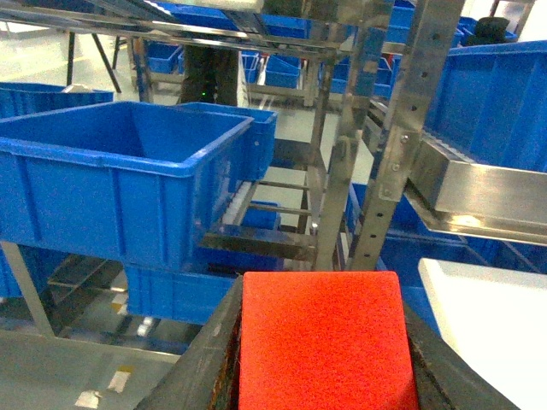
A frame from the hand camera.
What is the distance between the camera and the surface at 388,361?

7.2 cm

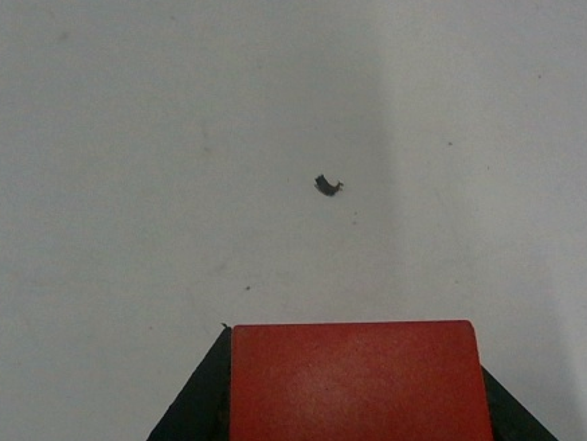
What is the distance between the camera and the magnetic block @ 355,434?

7.0 cm

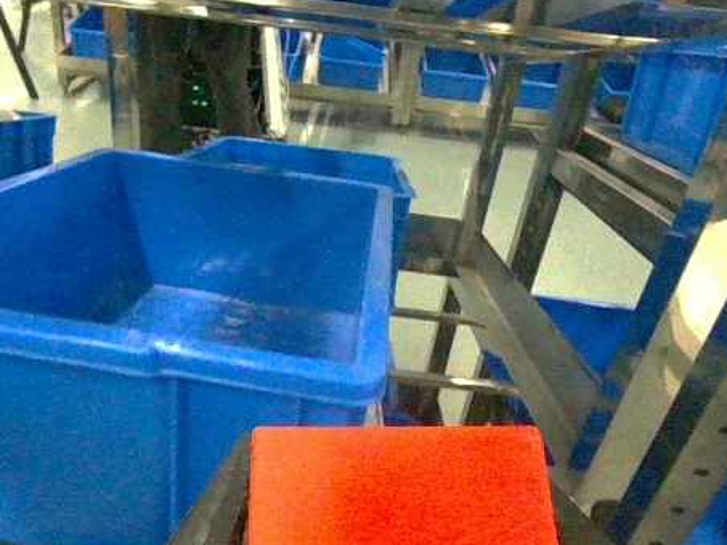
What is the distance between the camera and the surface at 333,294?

80.6 cm

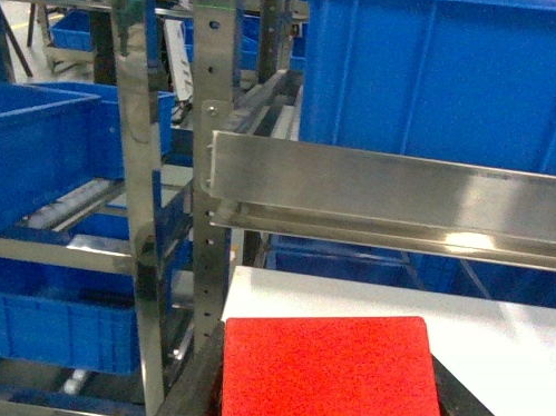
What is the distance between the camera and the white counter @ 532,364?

45.7 cm

